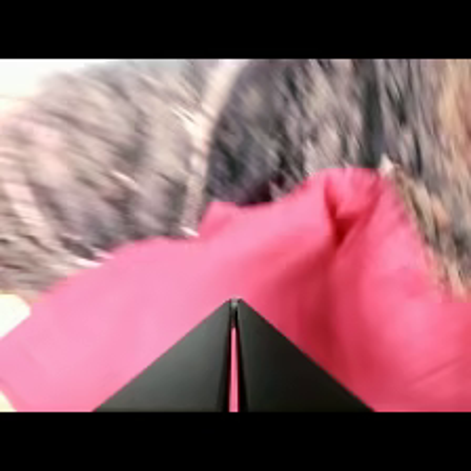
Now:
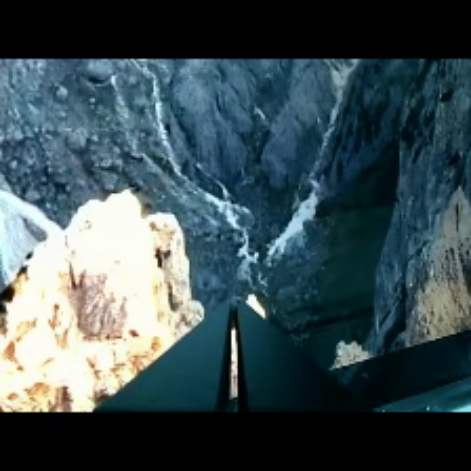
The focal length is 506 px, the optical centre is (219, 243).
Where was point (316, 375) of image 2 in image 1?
on the gripper
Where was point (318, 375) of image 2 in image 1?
on the gripper
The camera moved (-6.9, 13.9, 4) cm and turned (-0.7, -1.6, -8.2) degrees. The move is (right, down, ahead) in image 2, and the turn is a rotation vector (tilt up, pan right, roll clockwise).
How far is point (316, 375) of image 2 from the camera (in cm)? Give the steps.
Match in image 1: it moves with the camera, so can't triangulate
Estimated depth: about 12.6 cm
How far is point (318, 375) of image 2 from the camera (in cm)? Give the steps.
Match in image 1: it moves with the camera, so can't triangulate
Estimated depth: about 12.6 cm
